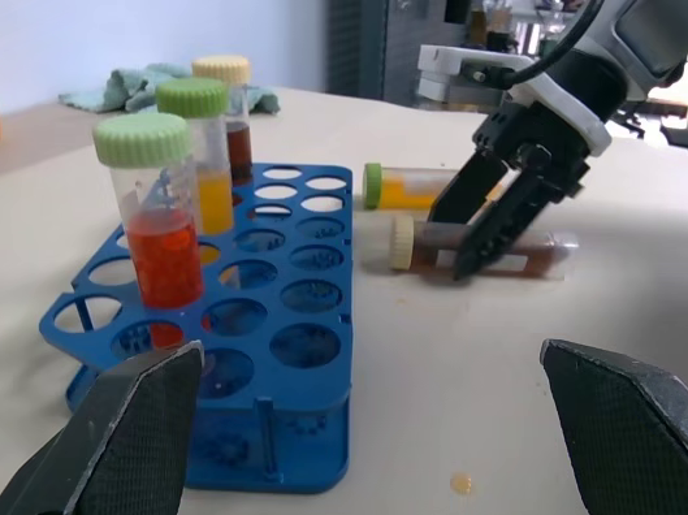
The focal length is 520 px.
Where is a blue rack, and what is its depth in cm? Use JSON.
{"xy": [271, 317], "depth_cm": 21.3}
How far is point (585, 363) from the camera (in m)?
0.09
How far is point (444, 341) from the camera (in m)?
0.27
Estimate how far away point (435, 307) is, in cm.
29.6
